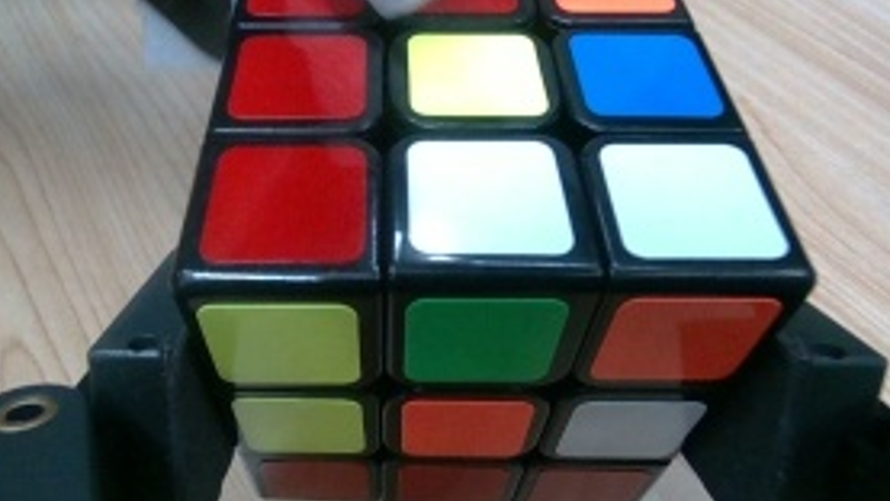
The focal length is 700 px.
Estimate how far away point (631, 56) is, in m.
0.07
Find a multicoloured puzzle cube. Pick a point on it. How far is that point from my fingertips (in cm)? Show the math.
Where the fingertips would meet: at (433, 290), depth ≈ 11.2 cm
Multicoloured puzzle cube: at (489, 258), depth ≈ 5.4 cm
Ahead = object depth − fingertip depth = 5.4 − 11.2 = -5.8 cm
Right of the fingertips ≈ 0.0 cm
Down from the fingertips ≈ -0.6 cm
Distance = √(ahead² + right² + down²) = √((-5.8)² + 0.0² + (-0.6)²) = 5.8 cm
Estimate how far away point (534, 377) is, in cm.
6.4
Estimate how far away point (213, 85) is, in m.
0.22
